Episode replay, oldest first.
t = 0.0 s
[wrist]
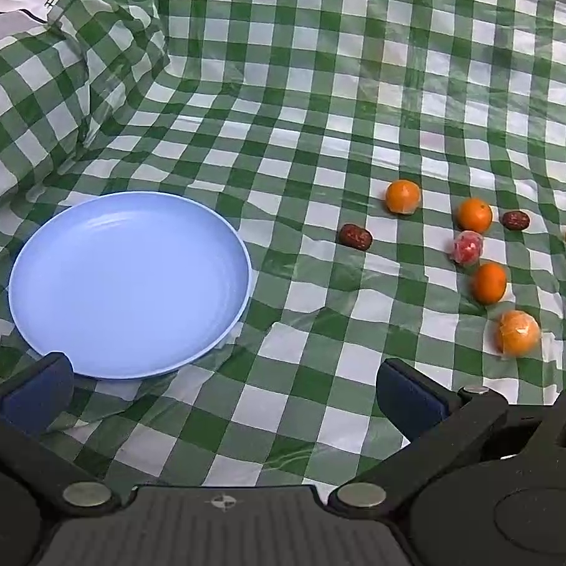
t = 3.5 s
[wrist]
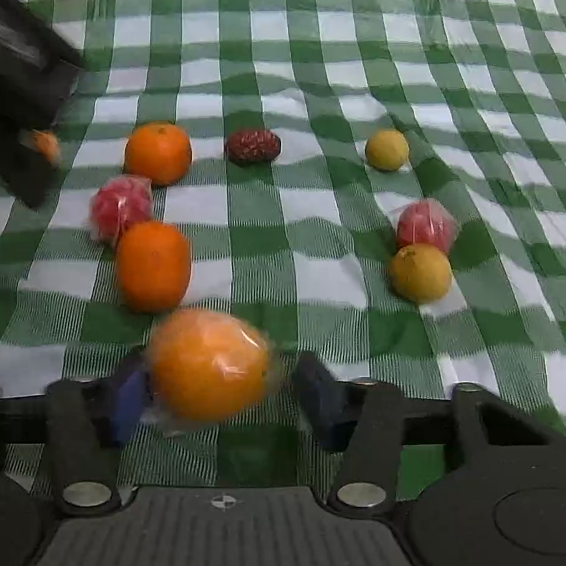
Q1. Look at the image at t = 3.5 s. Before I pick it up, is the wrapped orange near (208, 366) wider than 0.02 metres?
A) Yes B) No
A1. A) Yes

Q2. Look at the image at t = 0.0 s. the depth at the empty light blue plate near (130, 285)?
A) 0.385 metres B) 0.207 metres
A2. A) 0.385 metres

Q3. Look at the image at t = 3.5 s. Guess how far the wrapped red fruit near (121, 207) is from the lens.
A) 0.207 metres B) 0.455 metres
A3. A) 0.207 metres

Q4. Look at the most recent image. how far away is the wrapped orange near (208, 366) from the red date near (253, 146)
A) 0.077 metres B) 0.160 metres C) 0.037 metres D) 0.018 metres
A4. B) 0.160 metres

